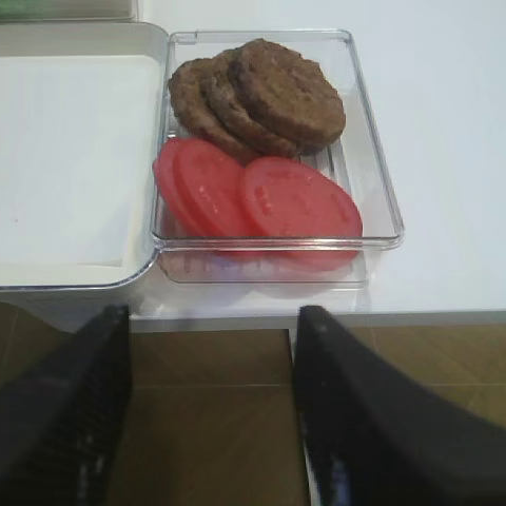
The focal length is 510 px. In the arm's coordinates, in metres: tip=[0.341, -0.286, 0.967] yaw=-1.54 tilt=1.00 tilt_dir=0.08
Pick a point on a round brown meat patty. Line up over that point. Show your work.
Round brown meat patty: at (283, 89)
Spot straight below the gripper: (233, 475)
Offset right in the picture ≈ 0.038 m
Offset up in the picture ≈ 0.227 m
Picture right, in the arm's axes = (cos(yaw), sin(yaw)) = (cos(-1.54), sin(-1.54)) = (0.031, -1.000)
Picture up, in the arm's axes = (-sin(yaw), cos(yaw)) = (1.000, 0.031)
Move = offset right × picture right + offset up × picture up = 0.038 × (0.031, -1.000) + 0.227 × (1.000, 0.031) = (0.228, -0.031) m
Target = tip + move = (0.341, -0.286) + (0.228, -0.031) = (0.569, -0.317) m
Distance to move = √(0.228² + (-0.031)²) = 0.230 m
Lined up before moving (within 0.02 m)? 0.230 ≥ 0.02, so no
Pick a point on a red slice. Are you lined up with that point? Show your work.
Red slice: at (163, 166)
Spot straight below the gripper: (233, 475)
Offset right in the picture ≈ -0.034 m
Offset up in the picture ≈ 0.146 m
Picture right, in the arm's axes = (cos(yaw), sin(yaw)) = (cos(-1.54), sin(-1.54)) = (0.031, -1.000)
Picture up, in the arm's axes = (-sin(yaw), cos(yaw)) = (1.000, 0.031)
Move = offset right × picture right + offset up × picture up = -0.034 × (0.031, -1.000) + 0.146 × (1.000, 0.031) = (0.145, 0.039) m
Target = tip + move = (0.341, -0.286) + (0.145, 0.039) = (0.486, -0.247) m
Distance to move = √(0.145² + 0.039²) = 0.150 m
Lined up (within 0.02 m)? 0.150 ≥ 0.02, so no
